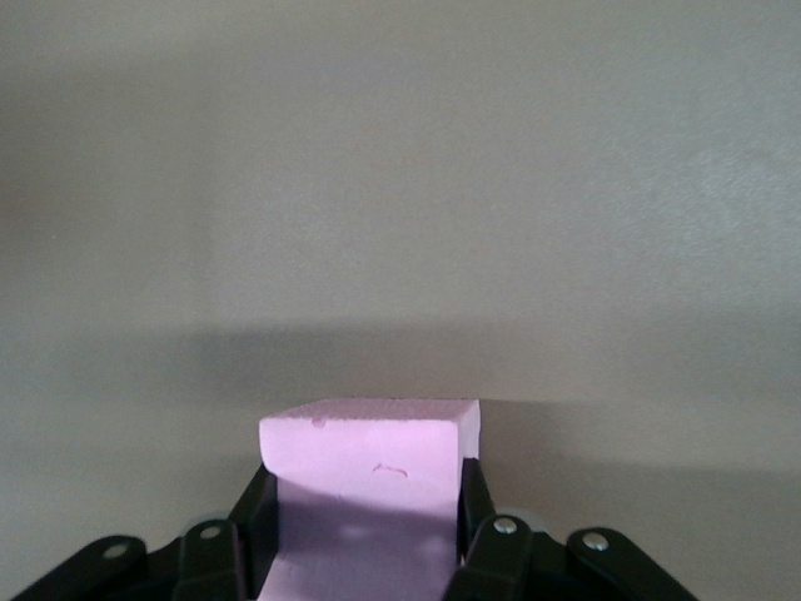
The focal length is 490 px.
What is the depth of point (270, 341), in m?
0.204
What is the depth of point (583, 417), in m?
0.175
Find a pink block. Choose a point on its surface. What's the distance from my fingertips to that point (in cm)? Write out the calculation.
Where the fingertips would meet: at (371, 478), depth ≈ 16.4 cm
Pink block: at (368, 468), depth ≈ 13.0 cm
Forward = object depth - fingertip depth = 13.0 - 16.4 = -3.4 cm
Right of the fingertips ≈ 0.1 cm
Down from the fingertips ≈ -1.5 cm
Distance = √(forward² + right² + down²) = √((-3.4)² + 0.1² + (-1.5)²) = 3.7 cm
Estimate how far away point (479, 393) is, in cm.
18.4
